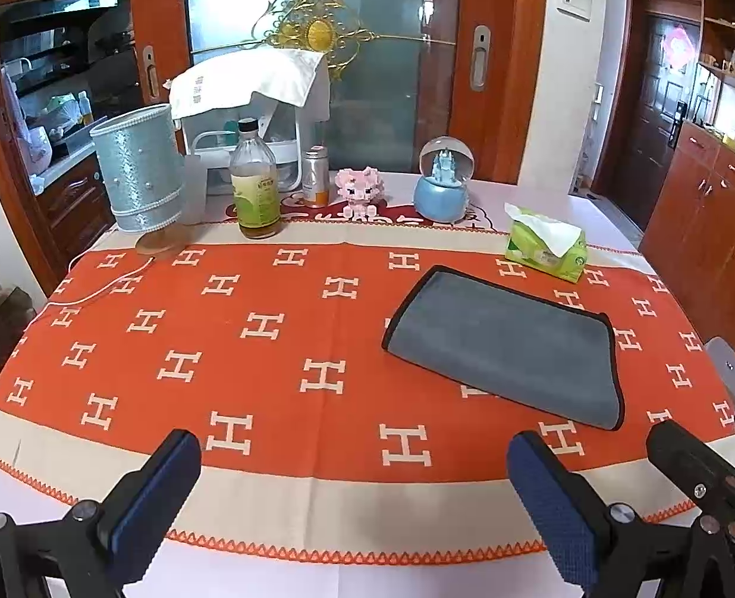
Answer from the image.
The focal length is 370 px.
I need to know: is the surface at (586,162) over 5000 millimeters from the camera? no
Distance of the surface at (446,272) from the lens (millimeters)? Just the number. 523
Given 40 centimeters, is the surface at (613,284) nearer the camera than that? no
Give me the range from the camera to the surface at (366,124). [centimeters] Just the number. 82.4
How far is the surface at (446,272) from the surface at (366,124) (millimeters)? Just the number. 505
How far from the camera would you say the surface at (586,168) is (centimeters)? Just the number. 279.0
